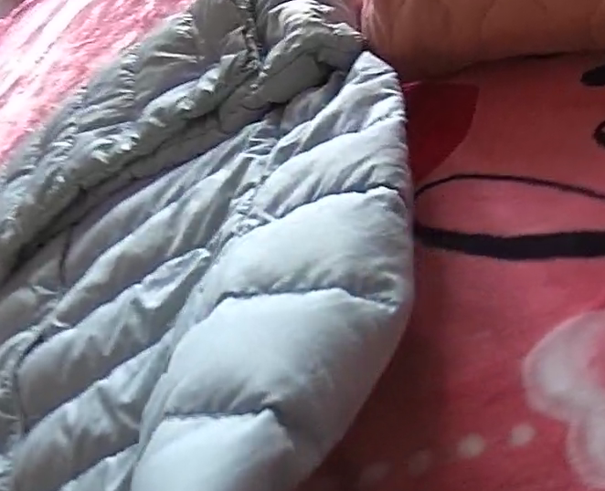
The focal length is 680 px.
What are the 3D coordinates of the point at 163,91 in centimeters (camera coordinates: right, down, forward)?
(-7.9, -9.3, 39.6)

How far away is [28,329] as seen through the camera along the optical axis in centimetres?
34.4

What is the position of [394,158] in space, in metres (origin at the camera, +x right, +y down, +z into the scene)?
(0.028, -0.027, 0.208)

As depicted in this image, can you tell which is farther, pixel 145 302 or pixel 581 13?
pixel 145 302

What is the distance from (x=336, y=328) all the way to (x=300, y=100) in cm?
19.5

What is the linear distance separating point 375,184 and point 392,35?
0.432 ft

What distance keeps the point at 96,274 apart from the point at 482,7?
0.216 m

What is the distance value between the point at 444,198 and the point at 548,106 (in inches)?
2.34

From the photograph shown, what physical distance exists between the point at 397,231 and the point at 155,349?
12.0cm

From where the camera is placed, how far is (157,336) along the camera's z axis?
0.262 m

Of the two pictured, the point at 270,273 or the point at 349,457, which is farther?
the point at 349,457

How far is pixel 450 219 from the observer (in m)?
0.253

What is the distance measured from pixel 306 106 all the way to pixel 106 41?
1.513ft

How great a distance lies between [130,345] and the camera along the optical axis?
0.268 metres

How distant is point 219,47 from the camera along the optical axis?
38.3 centimetres

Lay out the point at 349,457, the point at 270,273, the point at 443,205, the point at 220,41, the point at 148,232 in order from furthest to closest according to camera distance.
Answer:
the point at 220,41, the point at 148,232, the point at 443,205, the point at 349,457, the point at 270,273

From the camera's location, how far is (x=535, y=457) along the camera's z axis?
17.4cm

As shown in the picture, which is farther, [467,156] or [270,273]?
[467,156]

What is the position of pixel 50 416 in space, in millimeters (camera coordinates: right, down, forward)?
(-104, 70, 264)

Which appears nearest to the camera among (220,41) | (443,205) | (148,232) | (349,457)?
(349,457)

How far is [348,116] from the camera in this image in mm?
277

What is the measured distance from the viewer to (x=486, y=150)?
0.264m

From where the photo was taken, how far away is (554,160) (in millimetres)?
241
